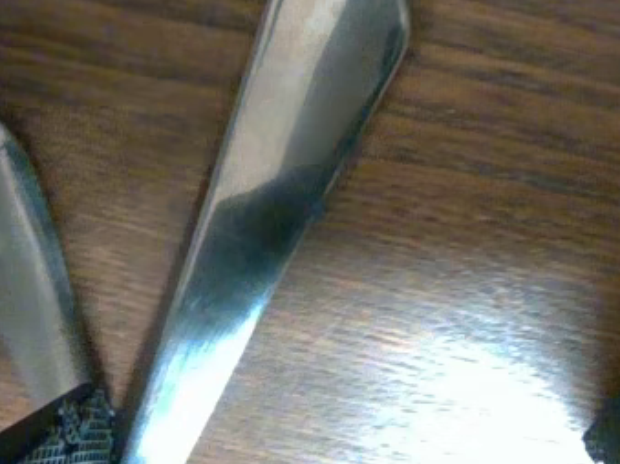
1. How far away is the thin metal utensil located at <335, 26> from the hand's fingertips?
About 6.0 cm
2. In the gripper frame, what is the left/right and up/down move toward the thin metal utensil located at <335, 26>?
0.3 cm left and 6.0 cm up
